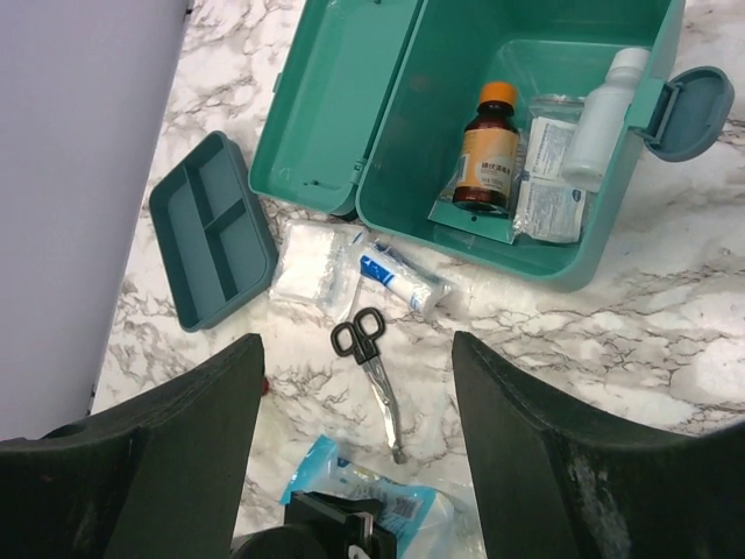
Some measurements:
the brown bottle width, estimated ... 4.1 centimetres
length (the brown bottle) ... 10.4 centimetres
the brown bottle compared to the dark teal compartment tray located at (x=218, y=250), nearer ... the brown bottle
3D dist the cap located at (x=503, y=92) to the brown bottle located at (x=490, y=140) ... 4.4 centimetres
